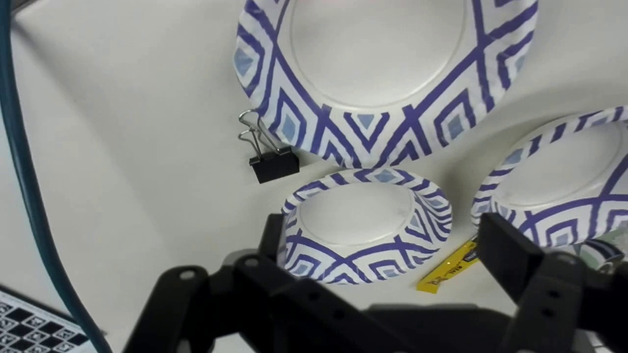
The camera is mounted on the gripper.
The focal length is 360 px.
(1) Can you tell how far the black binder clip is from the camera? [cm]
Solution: 26.0 cm.
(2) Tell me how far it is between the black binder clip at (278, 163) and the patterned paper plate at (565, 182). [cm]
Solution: I get 24.4 cm.
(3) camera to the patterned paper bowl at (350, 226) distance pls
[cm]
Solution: I'd estimate 33.5 cm.
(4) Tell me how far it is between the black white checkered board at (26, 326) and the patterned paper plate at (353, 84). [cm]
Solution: Looks like 48.4 cm.
